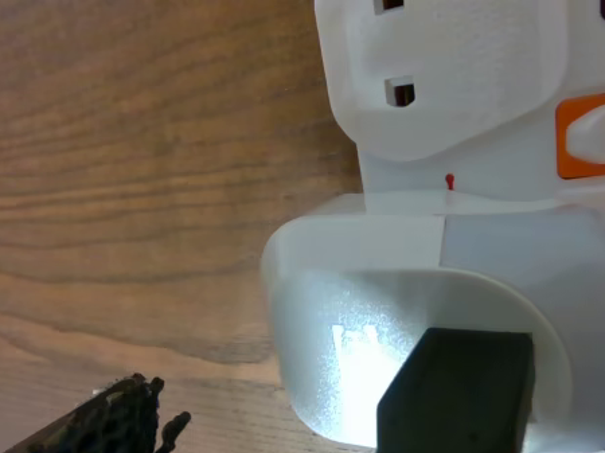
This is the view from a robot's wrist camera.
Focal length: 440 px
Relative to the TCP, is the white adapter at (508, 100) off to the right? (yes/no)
Yes
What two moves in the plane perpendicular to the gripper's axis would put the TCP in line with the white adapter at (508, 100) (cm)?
Shift 2.9cm to the right and 6.1cm up.
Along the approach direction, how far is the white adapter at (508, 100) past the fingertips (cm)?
Around 1.5cm to go.
